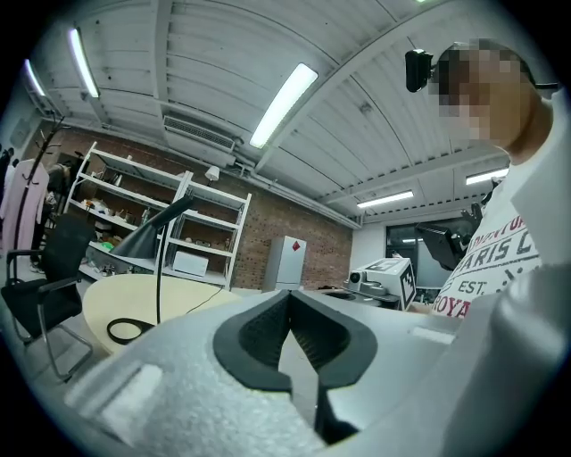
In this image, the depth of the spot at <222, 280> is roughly 1.744 m.
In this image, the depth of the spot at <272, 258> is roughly 2.498 m.
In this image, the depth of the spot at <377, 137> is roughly 1.396 m.
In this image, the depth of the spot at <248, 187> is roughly 2.667 m.
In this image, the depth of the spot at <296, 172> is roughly 2.633 m.
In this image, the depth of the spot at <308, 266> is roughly 3.212 m.
